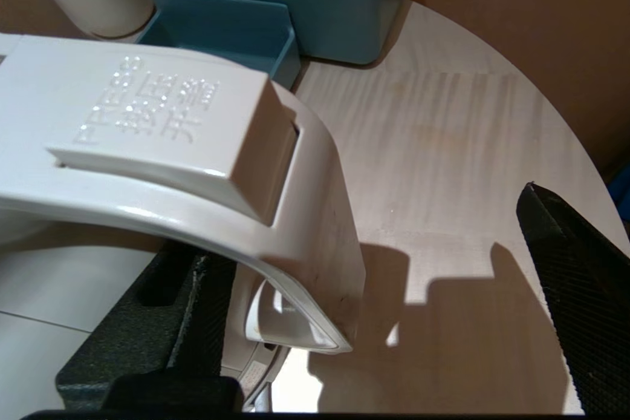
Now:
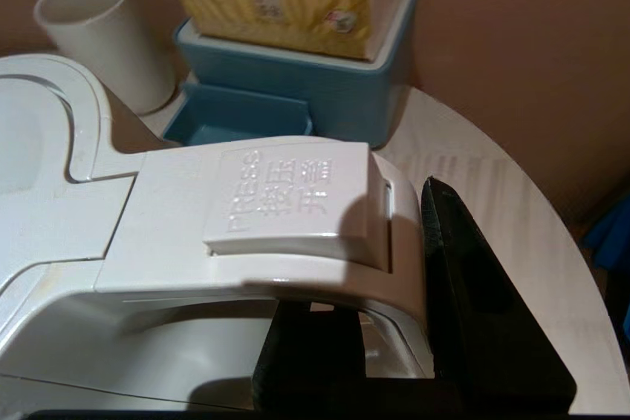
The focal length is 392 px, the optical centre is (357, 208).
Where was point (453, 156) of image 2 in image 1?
[456, 73]
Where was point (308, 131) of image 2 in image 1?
[290, 40]
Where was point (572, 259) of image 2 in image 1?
[588, 181]
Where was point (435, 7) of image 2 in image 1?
out of view
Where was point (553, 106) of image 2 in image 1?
[576, 31]
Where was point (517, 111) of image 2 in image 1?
[535, 37]
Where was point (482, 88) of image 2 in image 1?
[495, 9]
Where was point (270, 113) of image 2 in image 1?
[248, 22]
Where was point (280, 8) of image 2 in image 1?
out of view
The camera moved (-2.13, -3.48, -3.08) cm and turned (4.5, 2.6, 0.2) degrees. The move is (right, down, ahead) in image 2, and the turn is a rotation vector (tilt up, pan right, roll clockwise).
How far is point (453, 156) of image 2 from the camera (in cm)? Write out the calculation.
Match in image 1: (456, 73)
Lens distortion: small
Corrected for the turn = (456, 73) rotated by (-4.5, -2.6, -0.2) degrees = (435, 107)
Parallax in y = 107 - 156 = -49 px
Pixels from centre = 107 - 208 = -101 px
Depth = (focal length * move down - pixels from centre * move ahead) / parallax = (392 * (-3.48) - (-101) * (-3.08)) / (-49) = (-1364.16 - 311.08) / (-49) = -1675.24 / (-49) = 34.2 cm
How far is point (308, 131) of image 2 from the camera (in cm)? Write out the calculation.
Match in image 1: (290, 40)
Lens distortion: small
Corrected for the turn = (290, 40) rotated by (-4.5, -2.6, -0.2) degrees = (273, 74)
Parallax in y = 74 - 131 = -57 px
Pixels from centre = 74 - 208 = -134 px
Depth = (focal length * move down - pixels from centre * move ahead) / parallax = (392 * (-3.48) - (-134) * (-3.08)) / (-57) = (-1364.16 - 412.72) / (-57) = -1776.88 / (-57) = 31.2 cm
